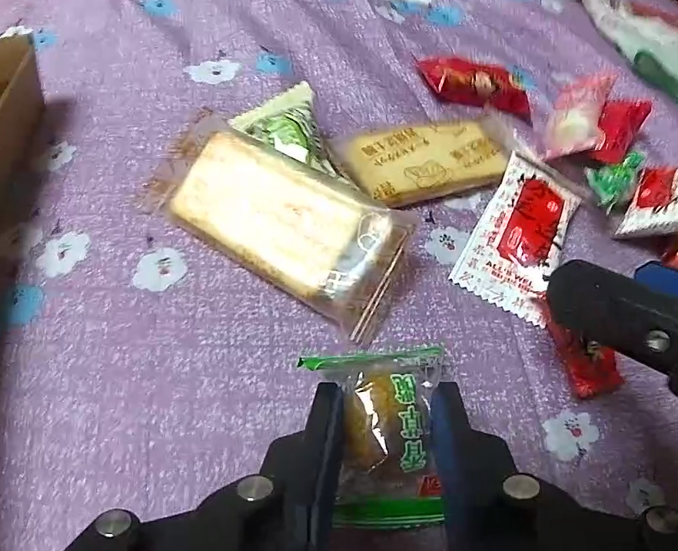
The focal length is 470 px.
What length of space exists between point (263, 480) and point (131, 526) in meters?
0.03

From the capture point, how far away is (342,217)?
148mm

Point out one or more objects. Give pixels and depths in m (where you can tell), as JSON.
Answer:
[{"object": "yellow biscuit pack", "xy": [277, 218], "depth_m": 0.151}, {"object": "clear green-edged snack packet", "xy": [388, 433]}]

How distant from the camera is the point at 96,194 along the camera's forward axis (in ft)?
0.56

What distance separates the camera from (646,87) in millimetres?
289

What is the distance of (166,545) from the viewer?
66 mm

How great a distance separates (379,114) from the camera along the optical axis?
214mm

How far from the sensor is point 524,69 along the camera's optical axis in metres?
0.26

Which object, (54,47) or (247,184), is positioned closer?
(247,184)

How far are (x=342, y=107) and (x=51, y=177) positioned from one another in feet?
0.45

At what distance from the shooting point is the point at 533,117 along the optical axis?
23.2 centimetres

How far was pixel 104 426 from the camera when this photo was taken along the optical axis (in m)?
0.12

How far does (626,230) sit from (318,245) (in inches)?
5.54

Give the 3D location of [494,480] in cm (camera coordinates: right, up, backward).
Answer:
(2.8, -3.8, -7.7)

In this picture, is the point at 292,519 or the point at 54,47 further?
the point at 54,47

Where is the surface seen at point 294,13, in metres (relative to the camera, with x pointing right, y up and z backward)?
(-0.031, 0.159, -0.257)

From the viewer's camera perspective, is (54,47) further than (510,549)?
Yes

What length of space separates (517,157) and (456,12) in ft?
0.54
